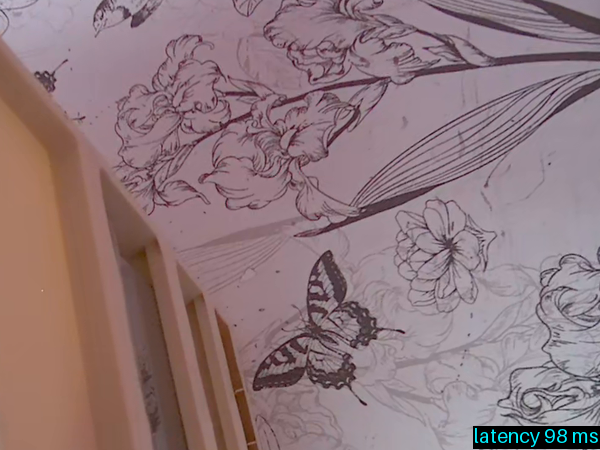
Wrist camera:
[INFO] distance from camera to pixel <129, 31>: 16.8 inches
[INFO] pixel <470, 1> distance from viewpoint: 16.4 inches
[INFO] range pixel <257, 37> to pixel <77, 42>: 5.3 inches
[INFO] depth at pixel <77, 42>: 16.8 inches
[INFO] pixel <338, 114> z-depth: 15.6 inches
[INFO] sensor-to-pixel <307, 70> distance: 16.0 inches
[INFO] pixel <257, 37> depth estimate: 16.5 inches
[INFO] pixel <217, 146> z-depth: 15.5 inches
